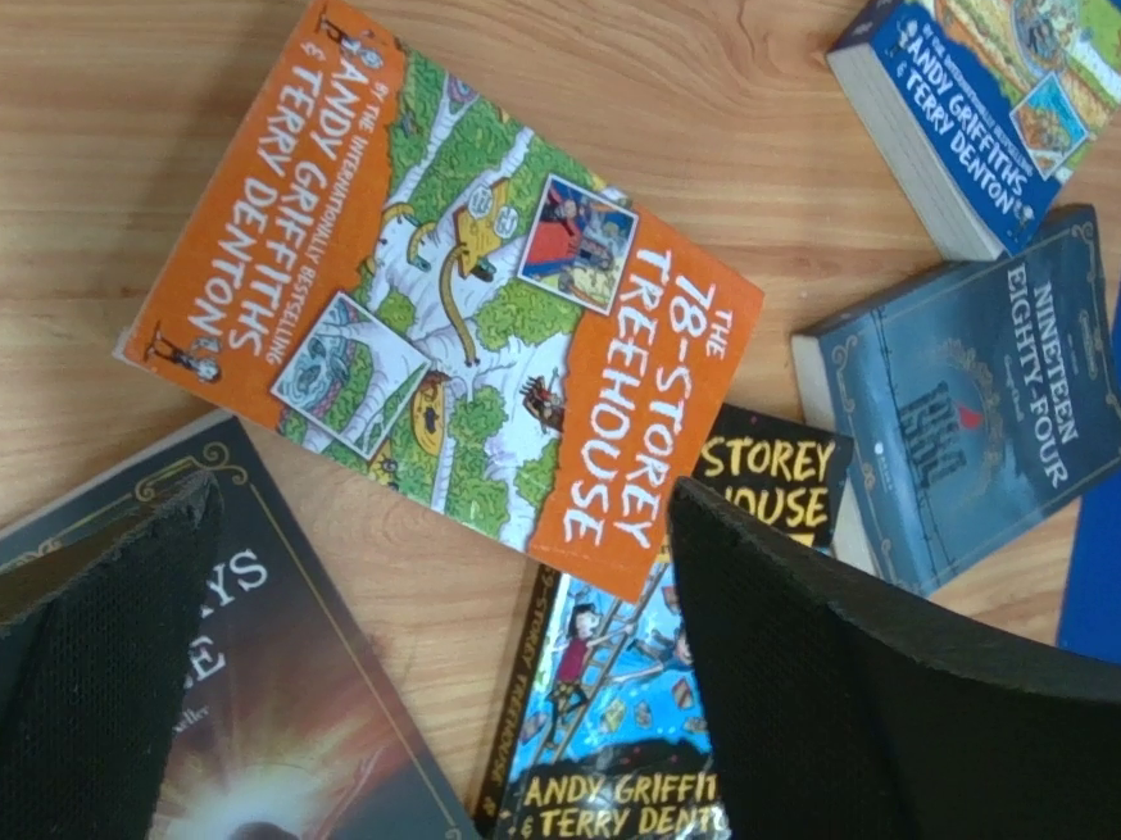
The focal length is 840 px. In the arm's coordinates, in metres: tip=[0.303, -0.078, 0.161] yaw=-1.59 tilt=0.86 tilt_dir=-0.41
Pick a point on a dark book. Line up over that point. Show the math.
Dark book: pixel (299, 761)
Going straight down, the gripper lands at: (290, 412)
Gap right in the image: about 0.011 m
Gap up in the image: about -0.131 m
Image right, in the arm's axes = (cos(yaw), sin(yaw)) = (cos(-1.59), sin(-1.59)) = (-0.019, -1.000)
Image up, in the arm's axes = (-sin(yaw), cos(yaw)) = (1.000, -0.019)
Move = gap right * image right + gap up * image up = 0.011 * (-0.019, -1.000) + (-0.131) * (1.000, -0.019) = (-0.131, -0.009) m
New position = tip + move = (0.303, -0.078) + (-0.131, -0.009) = (0.172, -0.087) m
Distance to move = sqrt((-0.131)^2 + (-0.009)^2) = 0.131 m
Lined up before the move (within 0.02 m)? 0.131 >= 0.02, so no
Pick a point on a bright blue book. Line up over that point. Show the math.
Bright blue book: pixel (994, 49)
Going straight down, the gripper lands at: (290, 412)
Gap right in the image: about 0.329 m
Gap up in the image: about 0.154 m
Image right, in the arm's axes = (cos(yaw), sin(yaw)) = (cos(-1.59), sin(-1.59)) = (-0.019, -1.000)
Image up, in the arm's axes = (-sin(yaw), cos(yaw)) = (1.000, -0.019)
Move = gap right * image right + gap up * image up = 0.329 * (-0.019, -1.000) + 0.154 * (1.000, -0.019) = (0.148, -0.332) m
New position = tip + move = (0.303, -0.078) + (0.148, -0.332) = (0.451, -0.410) m
Distance to move = sqrt(0.148^2 + (-0.332)^2) = 0.363 m
Lined up before the move (within 0.02 m)? 0.363 >= 0.02, so no
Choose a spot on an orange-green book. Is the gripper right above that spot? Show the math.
Orange-green book: pixel (430, 303)
Going straight down, the gripper lands at: (290, 412)
Gap right in the image: about 0.047 m
Gap up in the image: about 0.034 m
Image right, in the arm's axes = (cos(yaw), sin(yaw)) = (cos(-1.59), sin(-1.59)) = (-0.019, -1.000)
Image up, in the arm's axes = (-sin(yaw), cos(yaw)) = (1.000, -0.019)
Move = gap right * image right + gap up * image up = 0.047 * (-0.019, -1.000) + 0.034 * (1.000, -0.019) = (0.033, -0.048) m
New position = tip + move = (0.303, -0.078) + (0.033, -0.048) = (0.336, -0.126) m
Distance to move = sqrt(0.033^2 + (-0.048)^2) = 0.058 m
Lined up (within 0.02 m)? 0.058 >= 0.02, so no
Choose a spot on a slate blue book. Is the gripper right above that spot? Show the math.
Slate blue book: pixel (954, 373)
Going straight down, the gripper lands at: (290, 412)
Gap right in the image: about 0.337 m
Gap up in the image: about 0.003 m
Image right, in the arm's axes = (cos(yaw), sin(yaw)) = (cos(-1.59), sin(-1.59)) = (-0.019, -1.000)
Image up, in the arm's axes = (-sin(yaw), cos(yaw)) = (1.000, -0.019)
Move = gap right * image right + gap up * image up = 0.337 * (-0.019, -1.000) + 0.003 * (1.000, -0.019) = (-0.003, -0.337) m
New position = tip + move = (0.303, -0.078) + (-0.003, -0.337) = (0.300, -0.415) m
Distance to move = sqrt((-0.003)^2 + (-0.337)^2) = 0.337 m
Lined up (within 0.02 m)? 0.337 >= 0.02, so no
